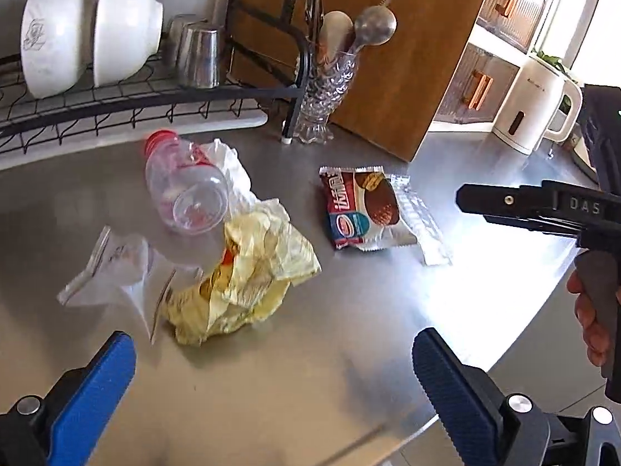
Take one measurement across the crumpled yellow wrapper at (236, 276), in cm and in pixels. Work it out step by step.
Actual span: about 10.4 cm
Edge pixels: (172, 327), (297, 230)
Apparent span = sqrt((297 - 172)^2 + (327 - 230)^2) = 158 px
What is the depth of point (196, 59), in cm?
37.0
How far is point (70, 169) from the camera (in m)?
0.303
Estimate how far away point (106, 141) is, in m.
0.299
